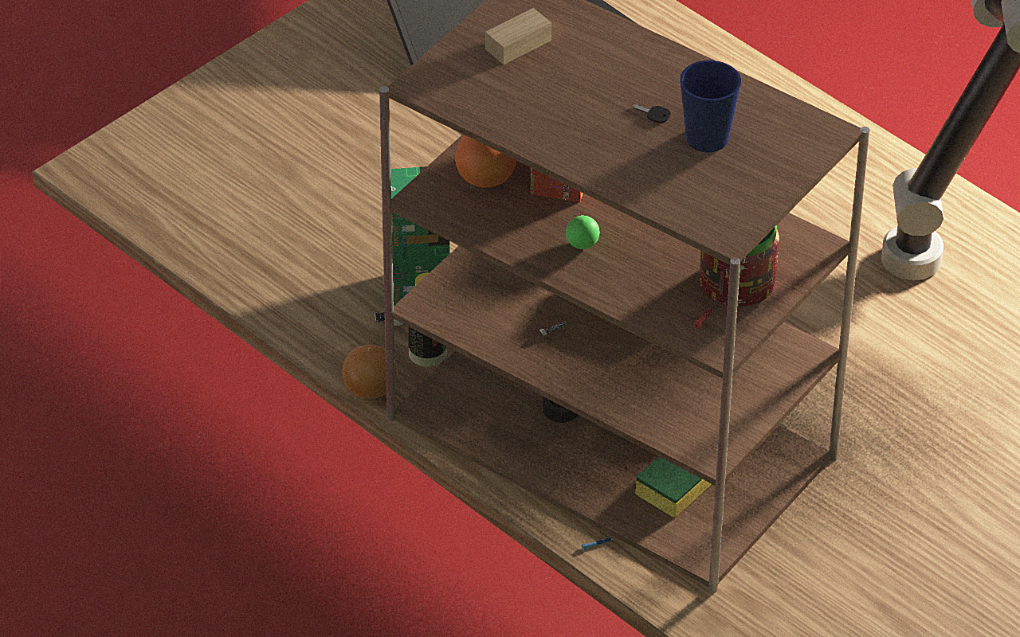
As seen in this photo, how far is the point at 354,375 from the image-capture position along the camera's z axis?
4748mm

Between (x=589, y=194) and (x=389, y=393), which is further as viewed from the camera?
(x=389, y=393)

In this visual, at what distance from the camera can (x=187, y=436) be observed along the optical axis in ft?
18.658

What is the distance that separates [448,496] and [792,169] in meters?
1.452

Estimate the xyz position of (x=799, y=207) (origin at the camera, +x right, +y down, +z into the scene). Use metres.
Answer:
(0.389, -0.149, 5.049)

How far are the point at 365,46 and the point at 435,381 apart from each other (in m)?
0.676

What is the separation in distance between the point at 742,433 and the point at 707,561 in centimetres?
19.0

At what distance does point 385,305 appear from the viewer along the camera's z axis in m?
4.619

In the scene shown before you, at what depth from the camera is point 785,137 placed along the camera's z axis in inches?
170.12

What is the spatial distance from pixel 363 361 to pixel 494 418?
18.0 cm

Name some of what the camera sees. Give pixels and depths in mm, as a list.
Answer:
- ball [582, 232]: 4420 mm
- key [655, 113]: 4344 mm

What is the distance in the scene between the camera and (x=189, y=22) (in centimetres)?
637.7

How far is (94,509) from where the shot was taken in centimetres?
557.9

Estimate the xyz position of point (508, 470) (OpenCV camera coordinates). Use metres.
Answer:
(-0.002, 0.190, 4.687)

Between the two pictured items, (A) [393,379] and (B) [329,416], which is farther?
(B) [329,416]

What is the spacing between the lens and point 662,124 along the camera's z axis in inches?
170.68

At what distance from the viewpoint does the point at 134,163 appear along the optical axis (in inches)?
200.86

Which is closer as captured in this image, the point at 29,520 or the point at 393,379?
the point at 393,379
